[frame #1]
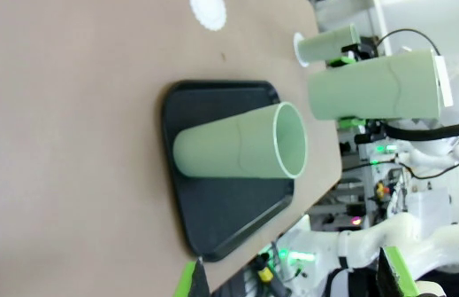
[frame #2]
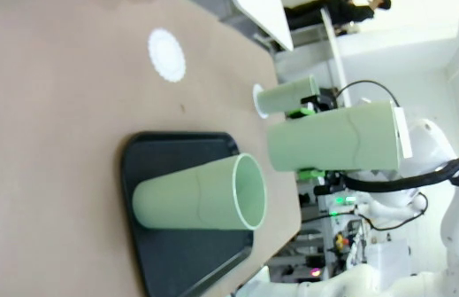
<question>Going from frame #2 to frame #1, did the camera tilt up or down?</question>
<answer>Down</answer>
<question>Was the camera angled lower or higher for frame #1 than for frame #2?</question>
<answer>Lower</answer>
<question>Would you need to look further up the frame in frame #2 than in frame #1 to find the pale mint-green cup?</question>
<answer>No</answer>
